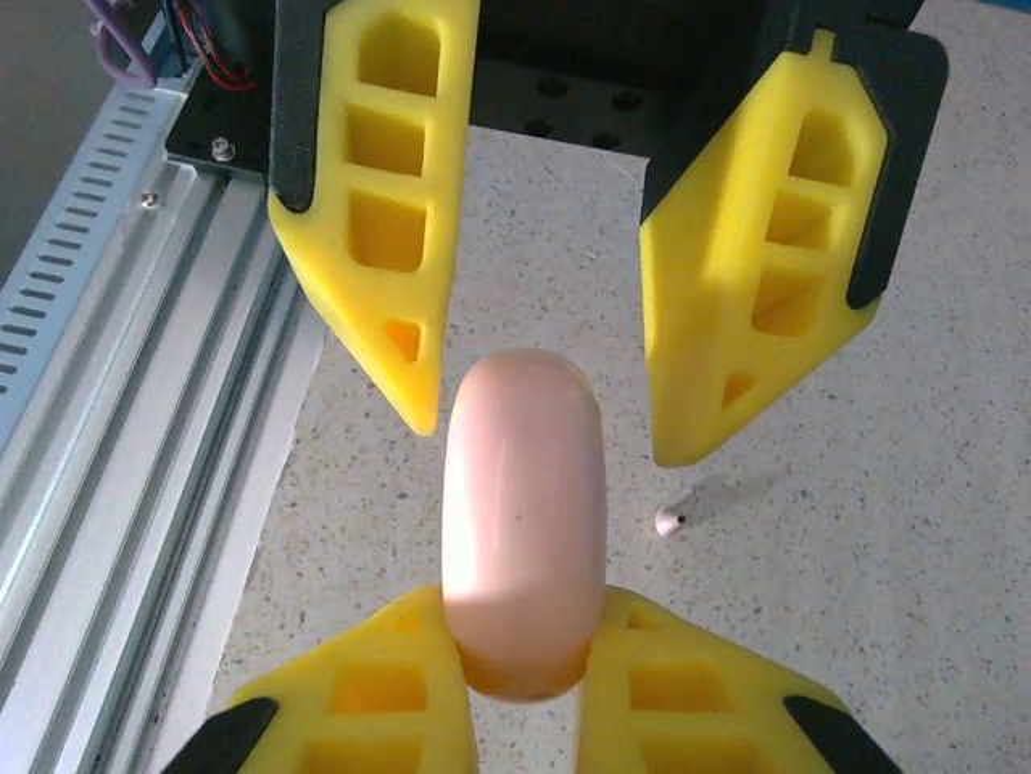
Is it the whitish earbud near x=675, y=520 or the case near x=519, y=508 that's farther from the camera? the whitish earbud
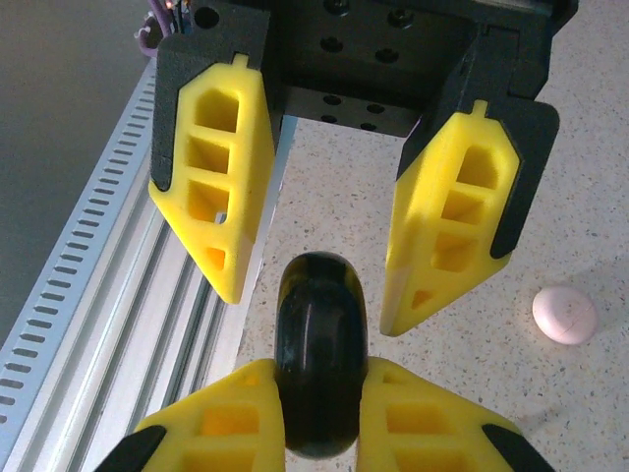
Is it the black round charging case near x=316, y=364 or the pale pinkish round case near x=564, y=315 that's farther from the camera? the pale pinkish round case
